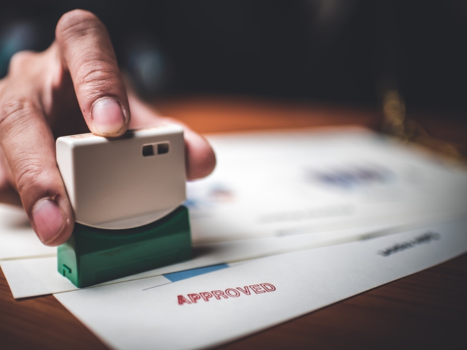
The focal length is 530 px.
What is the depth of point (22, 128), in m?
0.217
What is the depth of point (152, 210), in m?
0.206
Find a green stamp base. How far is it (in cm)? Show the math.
Location: (123, 249)
Endpoints: (57, 265), (190, 234)
Size in the image = √((190 − 57)² + (265 − 234)²) = 137 px
Real size ≈ 5.2 cm
Distance = focal length × real size ÷ size in the image = 530 × 5.2 ÷ 137 = 20.1 cm
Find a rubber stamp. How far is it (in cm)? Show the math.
Location: (124, 204)
Endpoints: (105, 281), (142, 128)
Size in the image = √((142 − 105)² + (281 − 128)²) = 157 px
Real size ≈ 5.9 cm
Distance = focal length × real size ÷ size in the image = 530 × 5.9 ÷ 157 = 19.9 cm
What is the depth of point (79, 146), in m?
0.183
